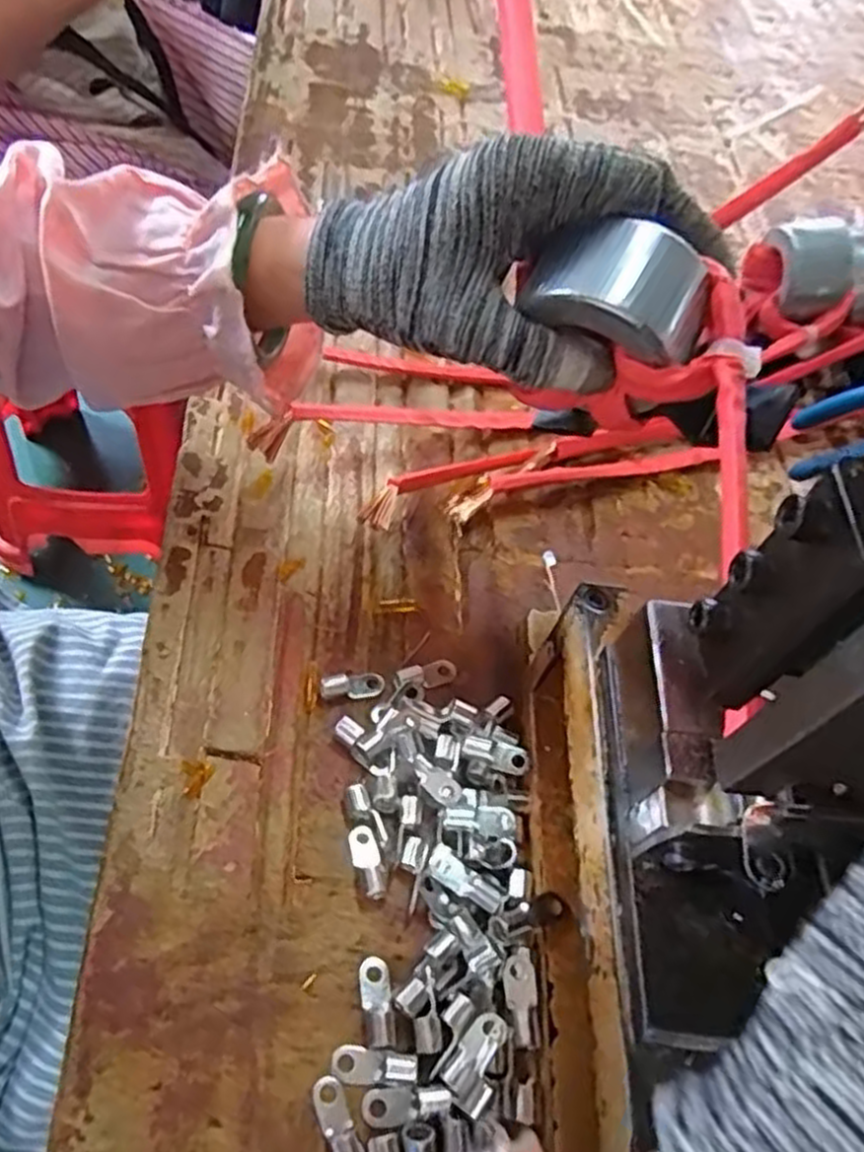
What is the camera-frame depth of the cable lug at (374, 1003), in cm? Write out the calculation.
Opposite edges: (372, 956), (380, 1050)
Actual size parallel to the image plane ≈ 3.7 cm
Size in pixels = √((380 - 372)² + (1050 - 956)²) = 94 px
Focal length ≈ 770 px
Distance = focal length · actual size / size in pixels = 770 · 3.7 / 94 = 30.3 cm
